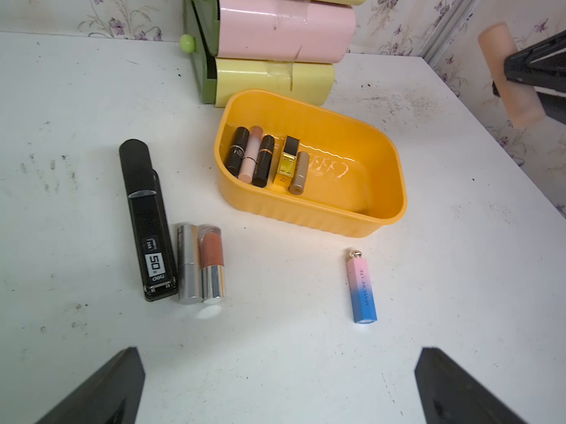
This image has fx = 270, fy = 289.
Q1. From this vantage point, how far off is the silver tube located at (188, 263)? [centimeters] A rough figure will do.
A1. Looks like 28 centimeters.

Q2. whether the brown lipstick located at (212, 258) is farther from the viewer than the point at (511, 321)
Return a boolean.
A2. false

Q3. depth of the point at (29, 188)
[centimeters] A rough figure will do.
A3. Roughly 29 centimeters.

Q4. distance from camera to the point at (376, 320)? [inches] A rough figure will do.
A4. Somewhere near 12 inches.

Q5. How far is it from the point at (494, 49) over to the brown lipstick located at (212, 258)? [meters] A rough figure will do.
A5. The distance is about 0.31 meters.

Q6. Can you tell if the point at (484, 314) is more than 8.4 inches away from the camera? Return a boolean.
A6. true

